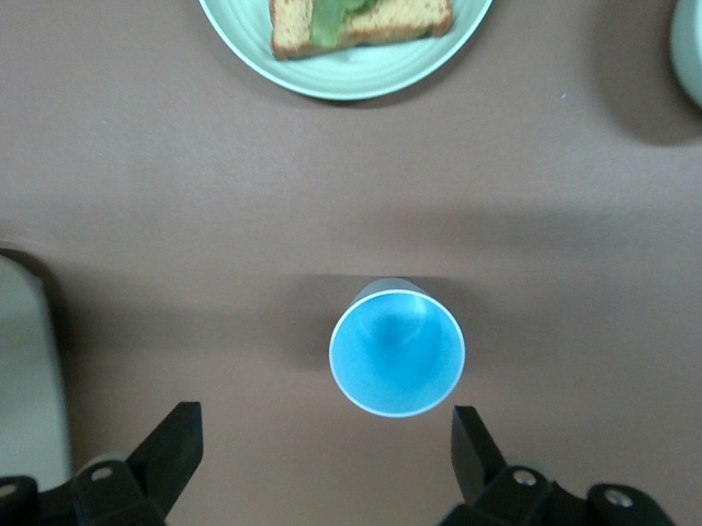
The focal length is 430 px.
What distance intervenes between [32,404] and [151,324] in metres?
0.094

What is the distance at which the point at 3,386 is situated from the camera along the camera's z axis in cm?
27.6

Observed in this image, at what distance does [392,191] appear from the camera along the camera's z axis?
0.307m

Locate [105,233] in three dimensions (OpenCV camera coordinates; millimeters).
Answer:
(-189, -26, 321)

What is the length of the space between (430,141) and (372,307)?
127 mm

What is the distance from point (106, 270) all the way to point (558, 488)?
332 mm

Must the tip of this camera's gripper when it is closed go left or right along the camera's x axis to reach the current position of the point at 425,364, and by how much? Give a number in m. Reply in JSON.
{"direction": "right", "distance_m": 0.058}

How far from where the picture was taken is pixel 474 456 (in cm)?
12.1

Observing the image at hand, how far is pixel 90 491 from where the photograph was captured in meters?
0.098

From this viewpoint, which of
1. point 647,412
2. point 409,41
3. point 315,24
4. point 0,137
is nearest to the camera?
point 315,24

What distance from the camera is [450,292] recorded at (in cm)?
31.9

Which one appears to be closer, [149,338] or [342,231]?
[342,231]

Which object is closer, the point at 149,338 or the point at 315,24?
the point at 315,24

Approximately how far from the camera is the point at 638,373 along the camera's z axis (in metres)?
0.325

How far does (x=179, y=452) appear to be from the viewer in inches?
5.19

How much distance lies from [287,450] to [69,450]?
0.606 ft

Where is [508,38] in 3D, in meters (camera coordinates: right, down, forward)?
(0.104, -0.155, 0.284)

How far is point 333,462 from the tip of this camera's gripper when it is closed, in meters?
0.210

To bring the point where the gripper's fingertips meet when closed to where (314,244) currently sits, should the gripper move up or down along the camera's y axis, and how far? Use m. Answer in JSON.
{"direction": "up", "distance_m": 0.079}

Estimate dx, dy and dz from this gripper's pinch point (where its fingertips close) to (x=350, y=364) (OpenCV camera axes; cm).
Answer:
(0.8, 0.1, 11.4)

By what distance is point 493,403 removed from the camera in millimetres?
334

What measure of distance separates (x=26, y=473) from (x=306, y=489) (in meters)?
0.203

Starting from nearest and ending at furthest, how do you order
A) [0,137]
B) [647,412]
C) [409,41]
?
1. [409,41]
2. [0,137]
3. [647,412]

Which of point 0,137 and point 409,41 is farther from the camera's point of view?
point 0,137

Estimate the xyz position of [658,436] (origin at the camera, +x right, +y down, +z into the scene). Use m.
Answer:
(0.241, 0.134, 0.334)

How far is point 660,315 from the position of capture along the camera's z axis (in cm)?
31.6

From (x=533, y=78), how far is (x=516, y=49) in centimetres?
2.2
